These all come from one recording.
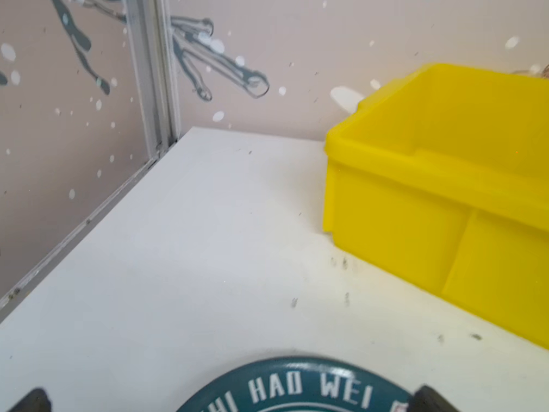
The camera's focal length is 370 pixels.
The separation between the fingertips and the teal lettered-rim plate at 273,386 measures 0.129 metres.
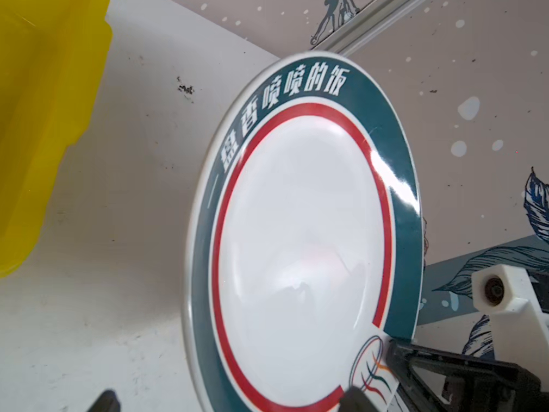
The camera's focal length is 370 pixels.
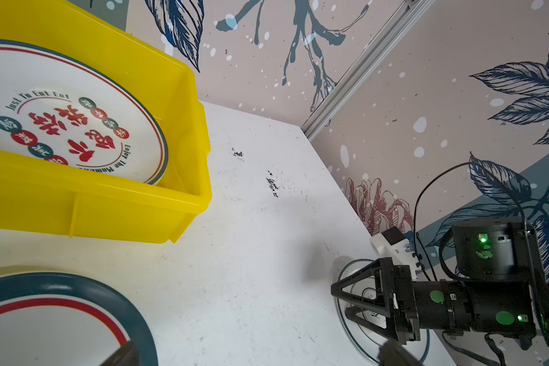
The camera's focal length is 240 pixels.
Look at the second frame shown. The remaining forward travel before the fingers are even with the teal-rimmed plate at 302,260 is 0.103 metres.
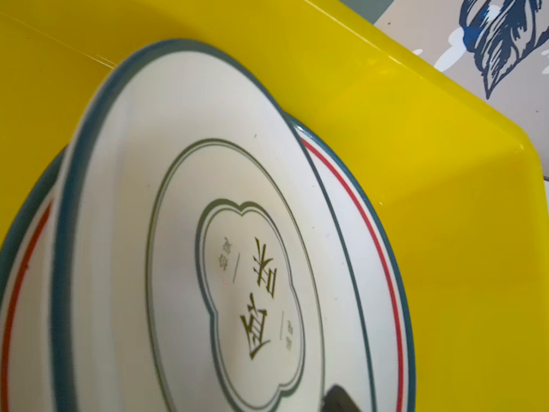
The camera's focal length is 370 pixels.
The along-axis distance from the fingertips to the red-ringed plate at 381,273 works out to 0.094 metres.
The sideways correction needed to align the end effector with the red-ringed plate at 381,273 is 0.082 metres to the right.
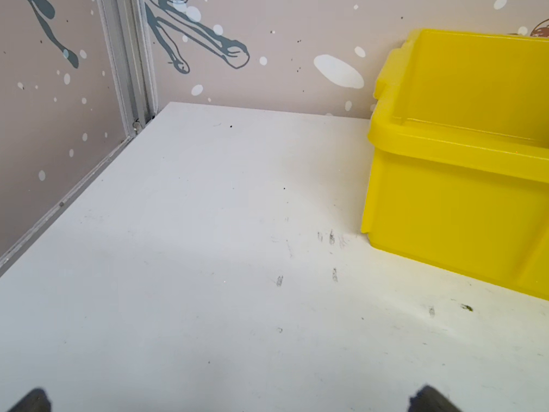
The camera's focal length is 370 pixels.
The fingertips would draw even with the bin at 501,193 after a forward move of 0.126 metres.
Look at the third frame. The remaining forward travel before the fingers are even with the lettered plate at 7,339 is 0.061 metres.
